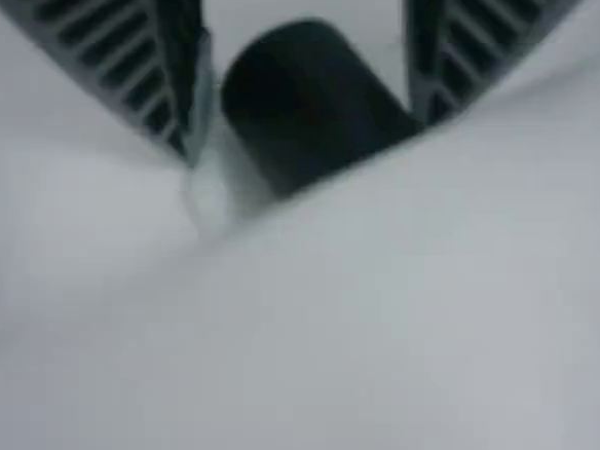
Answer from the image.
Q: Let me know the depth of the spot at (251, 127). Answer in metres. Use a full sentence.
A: The camera sees the spot at (251, 127) at a depth of 0.105 m.
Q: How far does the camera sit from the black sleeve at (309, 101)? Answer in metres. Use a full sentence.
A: The black sleeve at (309, 101) lies at roughly 0.099 m from the camera.
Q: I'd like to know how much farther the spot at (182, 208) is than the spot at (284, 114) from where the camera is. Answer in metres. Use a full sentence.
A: The spot at (182, 208) sits deeper in the scene than the spot at (284, 114), by 0.028 m.
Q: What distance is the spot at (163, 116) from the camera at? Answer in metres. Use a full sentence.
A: The spot at (163, 116) is at a depth of 0.140 m.
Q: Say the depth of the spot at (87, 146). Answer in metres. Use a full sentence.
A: The spot at (87, 146) lies at roughly 0.125 m from the camera.
